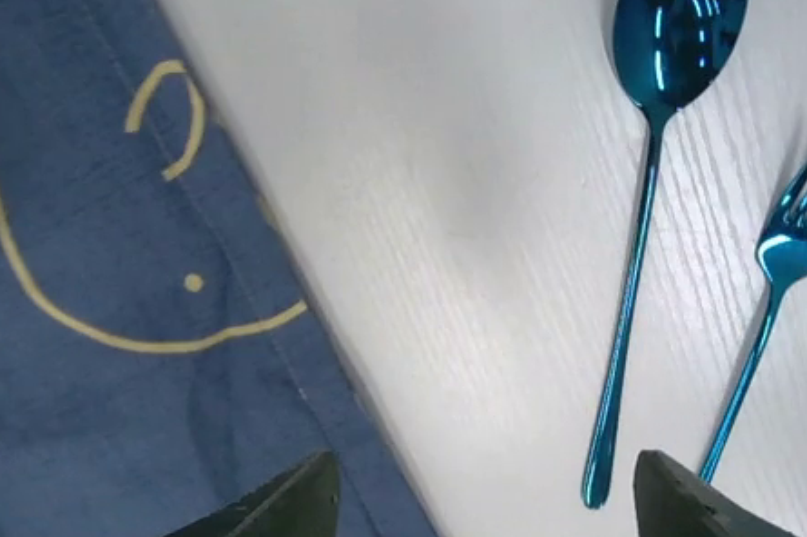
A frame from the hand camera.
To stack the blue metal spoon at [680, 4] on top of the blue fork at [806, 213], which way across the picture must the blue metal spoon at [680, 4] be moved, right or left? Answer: right
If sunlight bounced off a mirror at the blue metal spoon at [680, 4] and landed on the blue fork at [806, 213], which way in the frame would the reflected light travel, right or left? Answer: right
